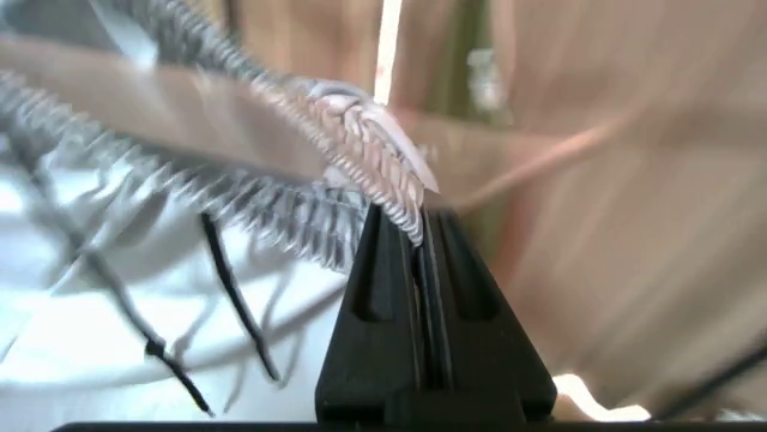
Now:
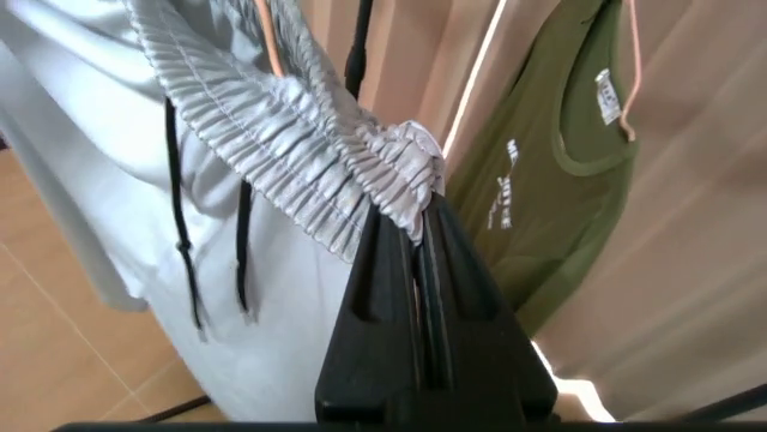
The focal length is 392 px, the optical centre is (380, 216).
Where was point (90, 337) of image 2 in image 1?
out of view
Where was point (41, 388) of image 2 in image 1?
out of view
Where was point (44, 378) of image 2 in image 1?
out of view
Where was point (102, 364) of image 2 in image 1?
out of view
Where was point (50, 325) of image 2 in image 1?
out of view
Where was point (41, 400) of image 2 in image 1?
out of view
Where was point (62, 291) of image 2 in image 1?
out of view
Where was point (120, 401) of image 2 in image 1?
out of view
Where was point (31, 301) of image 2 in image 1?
out of view
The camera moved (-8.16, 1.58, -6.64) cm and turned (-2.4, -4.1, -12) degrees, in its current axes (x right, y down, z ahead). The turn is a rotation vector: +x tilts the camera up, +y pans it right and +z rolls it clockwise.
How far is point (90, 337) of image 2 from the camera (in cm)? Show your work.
Same point in image 1: out of view, so can't triangulate
Depth by eye ~ 103.2 cm
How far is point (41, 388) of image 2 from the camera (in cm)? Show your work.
Same point in image 1: out of view, so can't triangulate
Depth by eye ~ 94.3 cm
